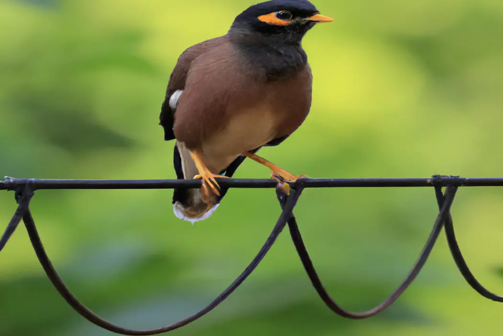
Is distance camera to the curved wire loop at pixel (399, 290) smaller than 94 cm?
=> Yes
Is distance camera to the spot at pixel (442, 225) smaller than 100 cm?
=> Yes
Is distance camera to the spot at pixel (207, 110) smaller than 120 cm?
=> Yes
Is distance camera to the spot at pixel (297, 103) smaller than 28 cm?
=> No
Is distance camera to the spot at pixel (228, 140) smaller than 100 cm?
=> Yes
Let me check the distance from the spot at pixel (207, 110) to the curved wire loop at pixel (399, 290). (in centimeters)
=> 16.8
